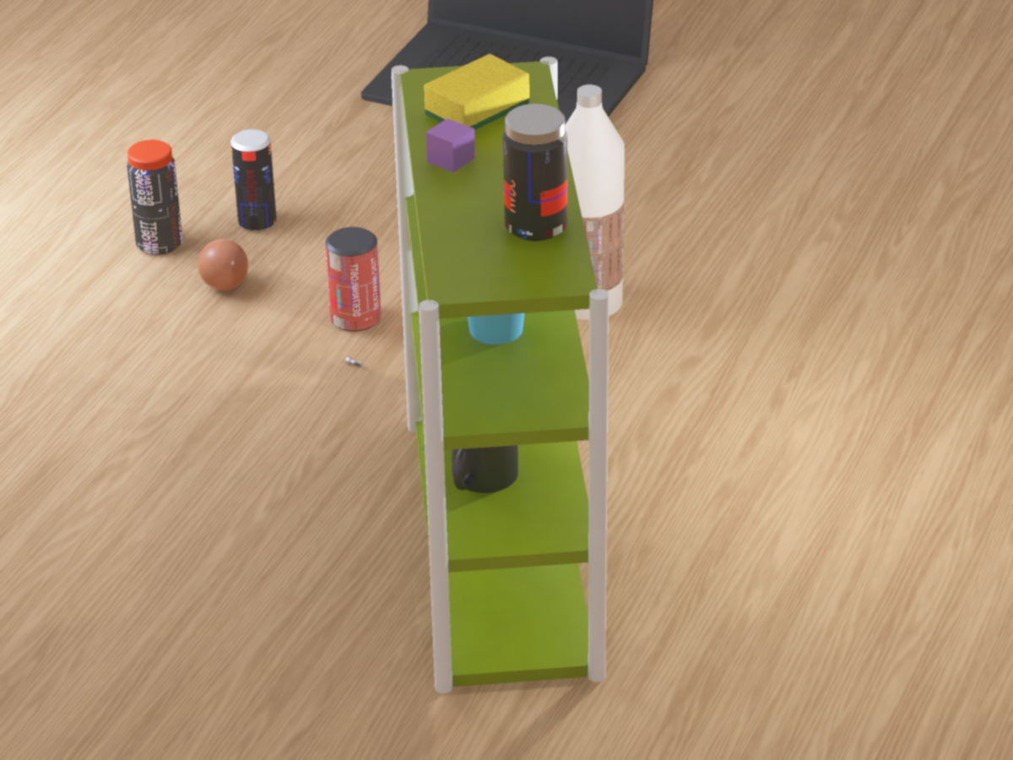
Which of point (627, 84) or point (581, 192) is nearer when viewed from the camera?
point (581, 192)

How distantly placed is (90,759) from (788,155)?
1.459 meters

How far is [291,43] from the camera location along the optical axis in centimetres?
402.3

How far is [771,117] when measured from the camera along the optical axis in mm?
3820

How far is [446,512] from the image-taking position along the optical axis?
2.812 m

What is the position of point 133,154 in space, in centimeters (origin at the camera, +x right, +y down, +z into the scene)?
(-48.8, -29.5, 347.6)

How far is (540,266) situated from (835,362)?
81.2cm

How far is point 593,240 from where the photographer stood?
3.340 meters

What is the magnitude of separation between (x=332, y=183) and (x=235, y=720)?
3.559 feet

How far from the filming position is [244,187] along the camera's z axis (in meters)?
3.549

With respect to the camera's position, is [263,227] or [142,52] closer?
[263,227]

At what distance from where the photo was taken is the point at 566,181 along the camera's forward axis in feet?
8.620

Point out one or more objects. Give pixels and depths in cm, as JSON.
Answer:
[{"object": "jar", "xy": [154, 197], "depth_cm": 349.1}, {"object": "ball", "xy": [223, 264], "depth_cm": 343.4}]

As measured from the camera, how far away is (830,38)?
4010mm

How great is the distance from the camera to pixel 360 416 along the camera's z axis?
127.90 inches

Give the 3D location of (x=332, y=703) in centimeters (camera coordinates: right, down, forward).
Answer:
(-18.6, 34.5, 283.1)

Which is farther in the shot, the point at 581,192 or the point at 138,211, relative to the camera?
the point at 138,211

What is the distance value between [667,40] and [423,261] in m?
1.479
